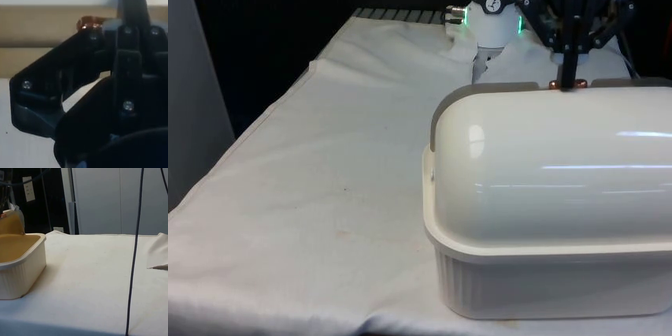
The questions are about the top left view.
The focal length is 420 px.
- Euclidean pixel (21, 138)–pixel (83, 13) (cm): 37.0
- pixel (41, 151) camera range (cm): 61.7
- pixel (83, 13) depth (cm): 27.1
